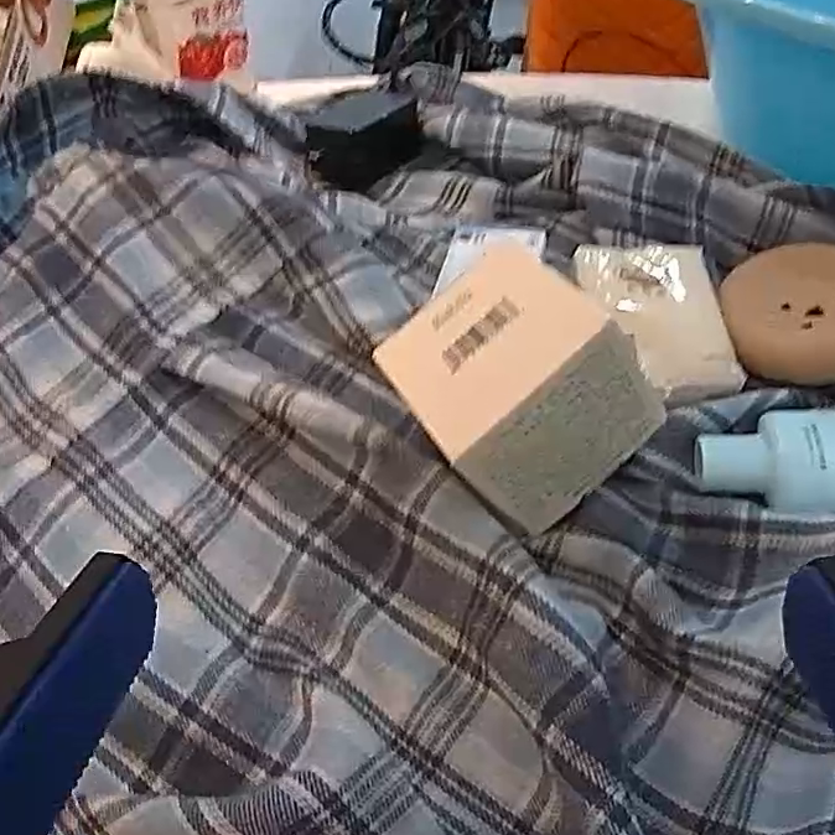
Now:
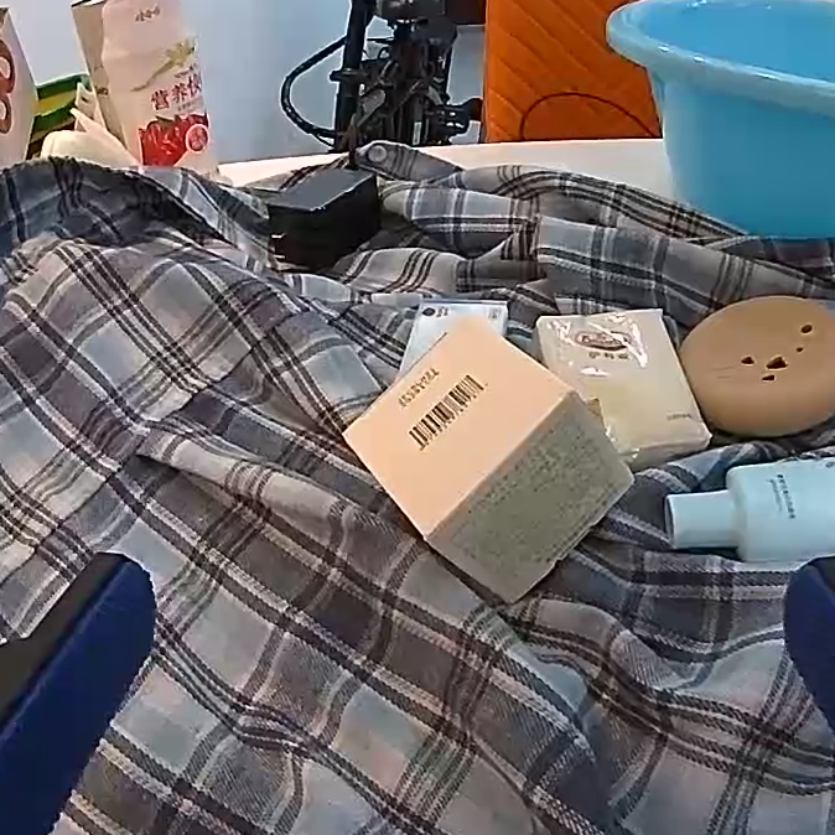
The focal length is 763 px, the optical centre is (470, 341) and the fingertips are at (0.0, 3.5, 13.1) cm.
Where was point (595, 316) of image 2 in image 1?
[634, 250]
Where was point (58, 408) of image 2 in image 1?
[84, 319]
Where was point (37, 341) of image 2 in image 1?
[65, 251]
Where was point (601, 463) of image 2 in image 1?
[634, 398]
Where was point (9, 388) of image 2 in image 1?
[34, 298]
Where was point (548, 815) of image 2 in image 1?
[559, 757]
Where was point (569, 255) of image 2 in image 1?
[610, 188]
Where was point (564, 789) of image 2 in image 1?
[578, 730]
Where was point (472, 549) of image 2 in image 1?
[499, 478]
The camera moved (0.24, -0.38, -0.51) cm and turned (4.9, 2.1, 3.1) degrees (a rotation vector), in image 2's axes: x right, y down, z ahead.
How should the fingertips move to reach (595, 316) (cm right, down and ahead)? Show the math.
In image 1: (634, 250)
Lens distortion: small
Corrected for the turn = (634, 250) rotated by (-4.9, -2.1, -3.1) degrees = (601, 308)
Disparity in y = 308 - 316 = -8 px, too small to triangulate
Depth by eye ≈ 31.9 cm
Right of the camera = (x - centre x) * depth / focal length = (595 - 470) * 31.9 / 763 = 5.2 cm
Down from the camera = (y - centre y) * depth / focal length = (316 - 341) * 31.9 / 763 = -1.0 cm
Offset = (right, down, depth) - fingertips = (5.2, -1.0, 31.9) - (0.0, 3.5, 13.1) = (5.2, -4.5, 18.8) cm
Between the fingers? no
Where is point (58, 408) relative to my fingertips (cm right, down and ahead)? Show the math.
In image 1: (84, 319)
Lens distortion: too large to triangulate
Depth by eye ≈ 27.7 cm
Right of the camera ≈ -16.7 cm
Down from the camera ≈ 2.7 cm
Offset = (right, down, depth) - fingertips = (-16.7, 2.7, 27.7) - (0.0, 3.5, 13.1) = (-16.7, -0.8, 14.6) cm
Between the fingers? no
